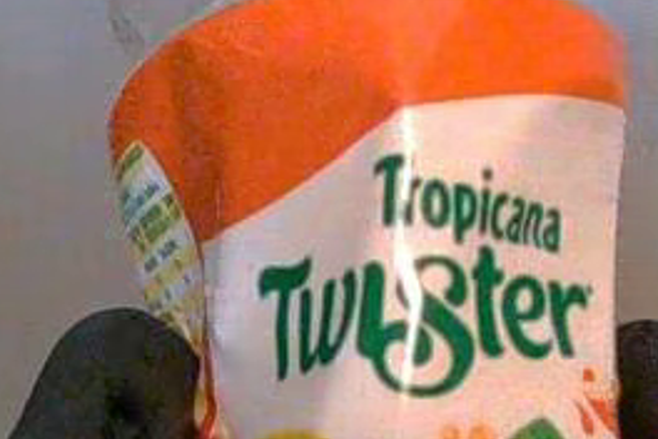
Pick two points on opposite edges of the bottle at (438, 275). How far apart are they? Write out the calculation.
Actual size ≈ 4.2 cm
Edge pixels: (147, 296), (612, 263)
Size in the image = sqrt((612 - 147)^2 + (296 - 263)^2) = 466 px
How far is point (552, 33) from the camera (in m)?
0.080
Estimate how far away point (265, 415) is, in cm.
7.7
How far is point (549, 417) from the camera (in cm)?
7.3
